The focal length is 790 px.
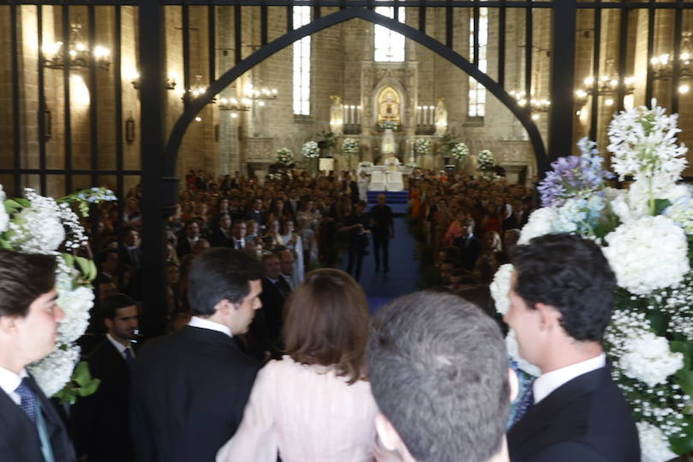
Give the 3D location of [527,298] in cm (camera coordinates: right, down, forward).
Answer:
(46, 17, 200)

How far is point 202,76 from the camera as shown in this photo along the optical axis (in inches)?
658

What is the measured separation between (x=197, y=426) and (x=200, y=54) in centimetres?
1686

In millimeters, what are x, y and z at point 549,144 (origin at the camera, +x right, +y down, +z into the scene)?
(1072, -457, 4123)

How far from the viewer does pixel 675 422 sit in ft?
7.50

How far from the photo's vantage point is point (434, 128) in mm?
29178

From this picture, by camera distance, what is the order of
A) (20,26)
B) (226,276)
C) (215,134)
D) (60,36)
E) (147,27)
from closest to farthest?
1. (226,276)
2. (147,27)
3. (20,26)
4. (60,36)
5. (215,134)

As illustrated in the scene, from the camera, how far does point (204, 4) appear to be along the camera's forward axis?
408 centimetres

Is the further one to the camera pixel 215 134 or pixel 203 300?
pixel 215 134

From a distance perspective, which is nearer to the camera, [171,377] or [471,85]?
[171,377]

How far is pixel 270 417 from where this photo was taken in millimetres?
2427

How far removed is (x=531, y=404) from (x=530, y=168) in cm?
2445

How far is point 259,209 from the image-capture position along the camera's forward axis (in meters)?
11.6

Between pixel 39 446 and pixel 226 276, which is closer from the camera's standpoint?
pixel 39 446

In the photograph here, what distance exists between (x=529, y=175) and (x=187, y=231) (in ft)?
60.7

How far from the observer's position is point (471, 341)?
1.20m

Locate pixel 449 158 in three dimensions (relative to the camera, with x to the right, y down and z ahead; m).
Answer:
(3.62, -2.55, 27.47)

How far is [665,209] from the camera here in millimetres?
2480

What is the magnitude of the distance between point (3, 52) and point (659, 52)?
948 centimetres

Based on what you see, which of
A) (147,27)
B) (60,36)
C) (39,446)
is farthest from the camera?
(60,36)

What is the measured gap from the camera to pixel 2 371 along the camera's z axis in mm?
2111

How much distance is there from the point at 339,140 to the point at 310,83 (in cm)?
236

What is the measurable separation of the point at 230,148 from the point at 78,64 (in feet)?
43.9
